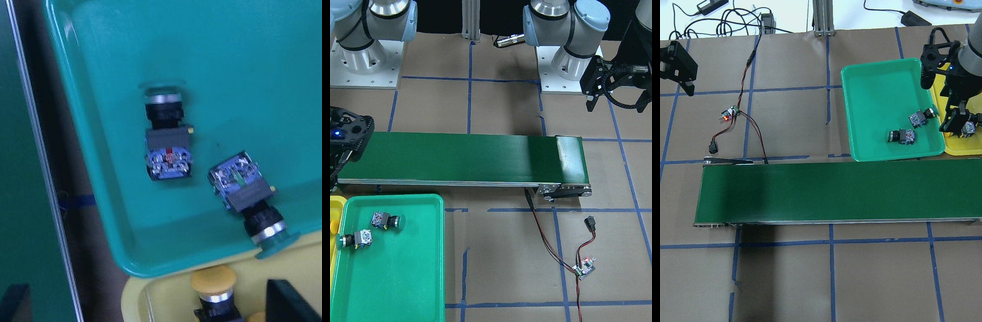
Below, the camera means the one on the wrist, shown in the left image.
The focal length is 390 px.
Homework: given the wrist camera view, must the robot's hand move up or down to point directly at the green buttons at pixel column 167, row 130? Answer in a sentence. Go up.
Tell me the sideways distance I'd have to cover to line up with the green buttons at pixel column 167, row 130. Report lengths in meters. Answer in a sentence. My estimate is 0.027 m right.
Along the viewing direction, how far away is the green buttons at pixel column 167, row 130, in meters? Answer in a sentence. Its depth is about 0.300 m.
